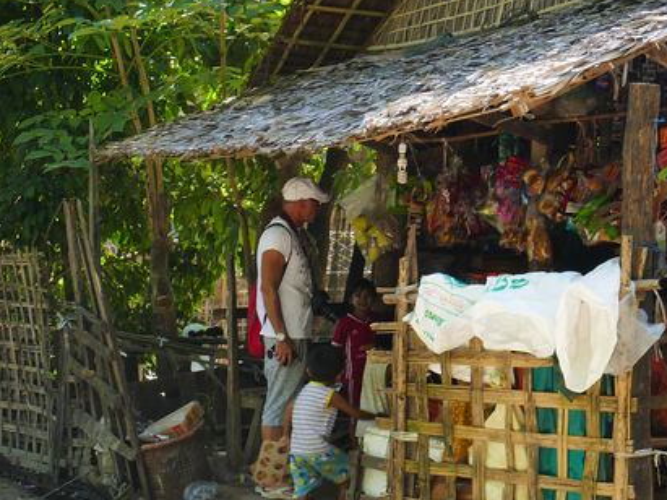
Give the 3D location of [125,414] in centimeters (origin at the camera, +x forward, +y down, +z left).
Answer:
(1017, 116, 146)

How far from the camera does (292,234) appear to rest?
919 centimetres

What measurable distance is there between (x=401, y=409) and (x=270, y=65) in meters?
4.78

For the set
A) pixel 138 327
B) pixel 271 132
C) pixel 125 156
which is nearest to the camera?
pixel 271 132

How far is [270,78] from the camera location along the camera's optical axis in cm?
1113

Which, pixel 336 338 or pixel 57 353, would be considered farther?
pixel 57 353

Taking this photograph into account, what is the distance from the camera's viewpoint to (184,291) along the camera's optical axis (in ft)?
46.3

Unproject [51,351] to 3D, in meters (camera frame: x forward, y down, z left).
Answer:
(10.98, 0.77, 2.14)

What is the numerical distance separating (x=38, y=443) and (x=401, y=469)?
5013 millimetres

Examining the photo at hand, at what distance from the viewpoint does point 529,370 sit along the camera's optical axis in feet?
20.8

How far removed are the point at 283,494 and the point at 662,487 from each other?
2459mm

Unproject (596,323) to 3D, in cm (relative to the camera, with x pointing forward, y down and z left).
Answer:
(598, 31, -111)

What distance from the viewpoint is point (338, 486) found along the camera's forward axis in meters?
9.19

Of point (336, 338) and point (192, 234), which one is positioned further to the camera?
point (192, 234)

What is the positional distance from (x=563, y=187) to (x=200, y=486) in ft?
11.6

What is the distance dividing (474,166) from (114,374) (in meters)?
2.99

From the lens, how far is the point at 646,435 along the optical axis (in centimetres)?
613

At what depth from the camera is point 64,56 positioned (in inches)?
486

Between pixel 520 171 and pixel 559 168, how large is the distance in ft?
1.21

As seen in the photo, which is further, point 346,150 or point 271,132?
point 346,150

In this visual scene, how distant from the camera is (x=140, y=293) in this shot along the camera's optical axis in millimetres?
13612

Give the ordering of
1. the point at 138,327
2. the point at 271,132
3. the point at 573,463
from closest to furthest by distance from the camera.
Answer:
the point at 573,463
the point at 271,132
the point at 138,327

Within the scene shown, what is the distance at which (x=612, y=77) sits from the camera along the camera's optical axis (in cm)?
711
